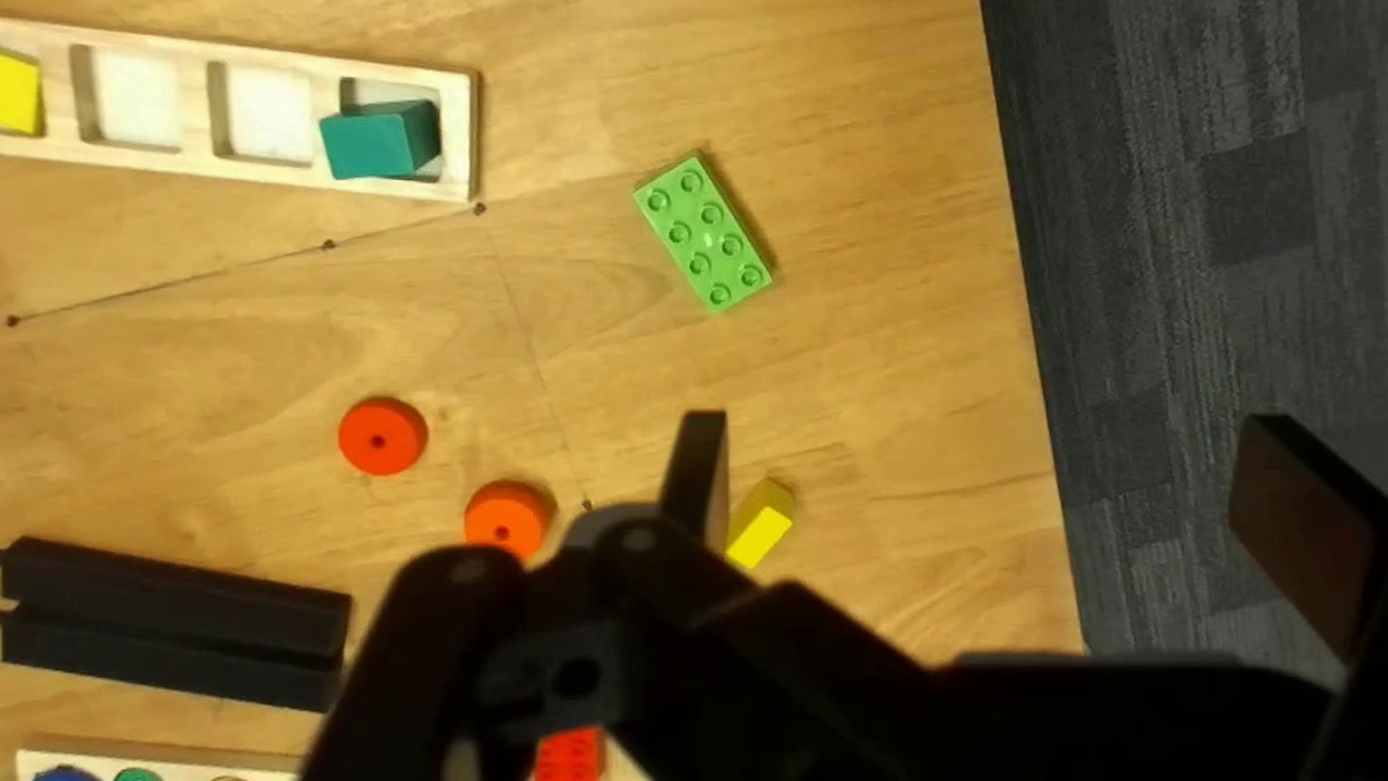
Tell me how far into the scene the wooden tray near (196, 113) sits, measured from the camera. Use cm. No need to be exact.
Around 38 cm.
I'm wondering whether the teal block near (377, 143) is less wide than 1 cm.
No
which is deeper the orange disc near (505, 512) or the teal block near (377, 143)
The farther one is the orange disc.
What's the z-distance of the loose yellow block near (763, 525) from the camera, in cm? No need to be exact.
It's roughly 44 cm from the lens.
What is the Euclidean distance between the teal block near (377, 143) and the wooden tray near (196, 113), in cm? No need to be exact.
Looks like 8 cm.
